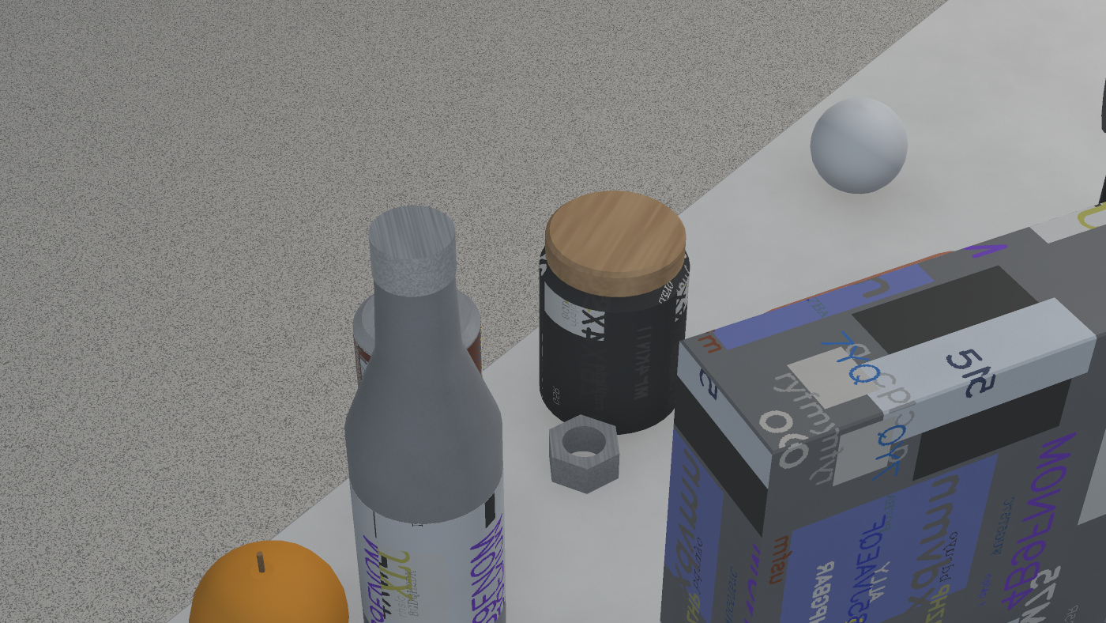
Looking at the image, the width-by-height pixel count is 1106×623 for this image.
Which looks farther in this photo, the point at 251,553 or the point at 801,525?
the point at 251,553

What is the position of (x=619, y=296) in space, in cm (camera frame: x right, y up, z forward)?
(3.0, 0.7, 79.5)

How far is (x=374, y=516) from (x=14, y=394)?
1194 millimetres

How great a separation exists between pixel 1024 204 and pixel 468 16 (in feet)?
4.624

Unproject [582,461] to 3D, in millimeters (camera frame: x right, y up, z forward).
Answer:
(14, -70, 819)

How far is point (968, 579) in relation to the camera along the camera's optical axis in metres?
0.636

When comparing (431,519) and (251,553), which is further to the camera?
(251,553)

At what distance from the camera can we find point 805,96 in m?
2.176

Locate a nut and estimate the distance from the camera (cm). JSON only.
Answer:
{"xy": [584, 440], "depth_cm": 84.3}

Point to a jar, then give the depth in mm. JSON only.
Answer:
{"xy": [612, 309], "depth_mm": 797}

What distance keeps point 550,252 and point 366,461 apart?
19.1 cm

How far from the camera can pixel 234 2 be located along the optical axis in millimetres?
2342

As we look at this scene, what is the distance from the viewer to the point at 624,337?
80.7 centimetres

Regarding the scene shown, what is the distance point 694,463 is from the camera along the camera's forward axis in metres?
0.594

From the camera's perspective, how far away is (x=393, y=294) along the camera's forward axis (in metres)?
0.605

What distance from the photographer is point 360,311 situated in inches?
28.43

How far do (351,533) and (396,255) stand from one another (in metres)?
0.249

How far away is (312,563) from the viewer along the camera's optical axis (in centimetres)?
72.0

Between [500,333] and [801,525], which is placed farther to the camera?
[500,333]
